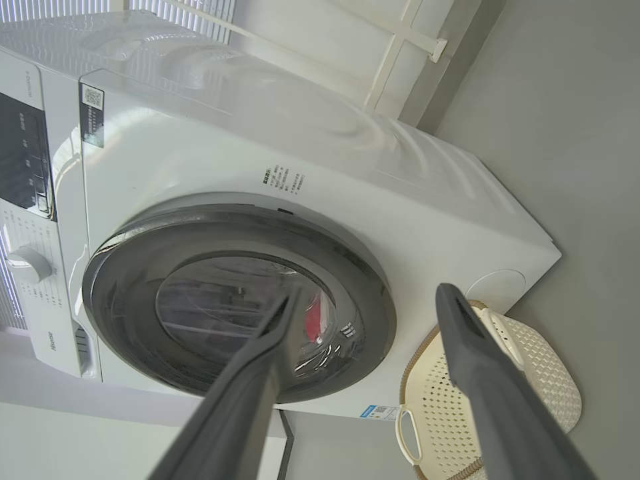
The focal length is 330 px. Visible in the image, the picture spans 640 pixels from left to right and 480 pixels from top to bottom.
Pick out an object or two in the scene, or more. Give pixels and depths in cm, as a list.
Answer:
- QR sticker [93, 114]: 38.9 cm
- dark control panel [18, 154]: 42.5 cm
- white dial [31, 265]: 50.4 cm

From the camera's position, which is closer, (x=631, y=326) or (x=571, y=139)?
(x=631, y=326)

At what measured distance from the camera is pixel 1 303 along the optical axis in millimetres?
1830

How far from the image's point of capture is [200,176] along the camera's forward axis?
42.7cm

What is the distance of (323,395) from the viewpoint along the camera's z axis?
0.66 metres

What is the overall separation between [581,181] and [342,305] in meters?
0.47

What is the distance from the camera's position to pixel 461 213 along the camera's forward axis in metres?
0.47

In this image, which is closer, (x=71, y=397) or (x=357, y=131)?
(x=357, y=131)

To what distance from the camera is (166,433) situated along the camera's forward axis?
173.4 centimetres

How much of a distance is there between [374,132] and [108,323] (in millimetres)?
551

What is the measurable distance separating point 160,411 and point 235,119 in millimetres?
1982

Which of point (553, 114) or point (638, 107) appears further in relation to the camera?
point (553, 114)

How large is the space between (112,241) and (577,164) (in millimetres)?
744

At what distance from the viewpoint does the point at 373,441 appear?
966mm

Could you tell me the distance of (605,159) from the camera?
49.8cm

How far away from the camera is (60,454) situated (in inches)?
66.14

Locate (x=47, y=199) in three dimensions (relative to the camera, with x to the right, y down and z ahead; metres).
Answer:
(-0.347, -0.050, 0.455)

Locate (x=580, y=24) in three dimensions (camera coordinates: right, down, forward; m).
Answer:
(0.542, -0.456, 0.637)
